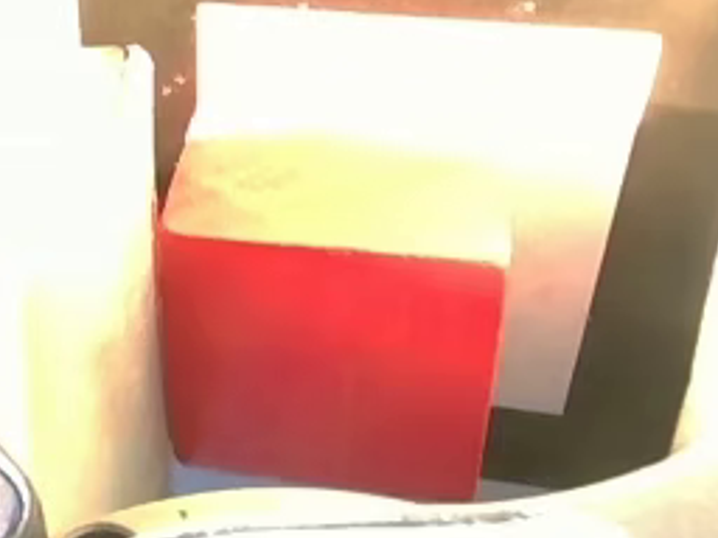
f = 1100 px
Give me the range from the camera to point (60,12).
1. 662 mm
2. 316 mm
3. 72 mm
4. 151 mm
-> 4
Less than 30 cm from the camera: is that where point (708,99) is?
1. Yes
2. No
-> 1
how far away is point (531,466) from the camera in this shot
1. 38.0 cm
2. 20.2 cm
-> 2
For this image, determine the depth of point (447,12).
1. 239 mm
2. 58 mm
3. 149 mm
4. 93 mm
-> 3
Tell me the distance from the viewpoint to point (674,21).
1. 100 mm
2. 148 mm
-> 2
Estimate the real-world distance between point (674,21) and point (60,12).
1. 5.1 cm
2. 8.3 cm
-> 2
